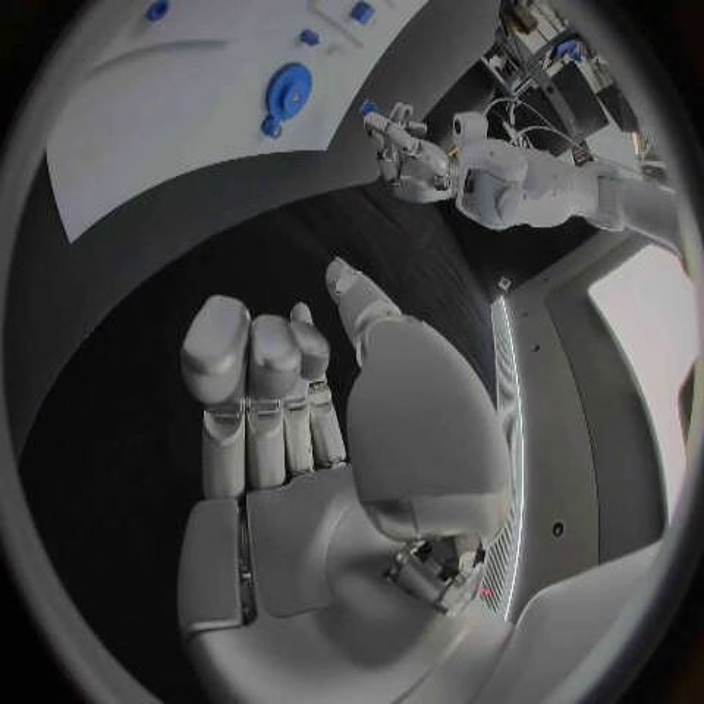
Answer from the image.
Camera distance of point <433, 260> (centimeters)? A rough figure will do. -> Roughly 158 centimeters.
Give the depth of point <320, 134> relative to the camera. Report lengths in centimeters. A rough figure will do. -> It's roughly 25 centimeters from the lens.
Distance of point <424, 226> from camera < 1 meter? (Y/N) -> N
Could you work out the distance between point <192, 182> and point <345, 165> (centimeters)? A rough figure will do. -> Best guess: 38 centimeters.
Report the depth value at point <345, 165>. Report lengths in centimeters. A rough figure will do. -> It's roughly 41 centimeters from the lens.
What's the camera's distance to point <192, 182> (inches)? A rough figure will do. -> 6 inches from the camera.
